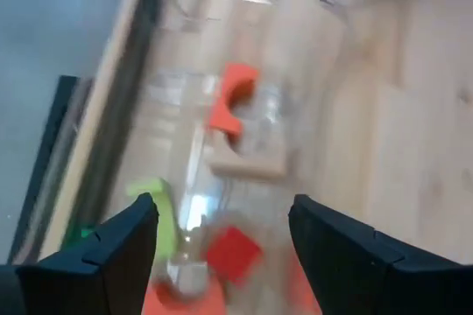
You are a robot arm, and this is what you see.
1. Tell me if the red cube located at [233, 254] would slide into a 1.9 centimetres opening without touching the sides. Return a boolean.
False
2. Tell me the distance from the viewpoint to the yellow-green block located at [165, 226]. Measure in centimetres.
23.4 centimetres.
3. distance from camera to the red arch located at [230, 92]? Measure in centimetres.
24.0 centimetres.
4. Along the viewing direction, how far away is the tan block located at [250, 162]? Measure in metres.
0.221 metres.
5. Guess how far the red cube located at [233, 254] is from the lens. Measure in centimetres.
18.3 centimetres.
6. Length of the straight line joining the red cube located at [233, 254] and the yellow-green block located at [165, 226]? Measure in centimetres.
7.1 centimetres.
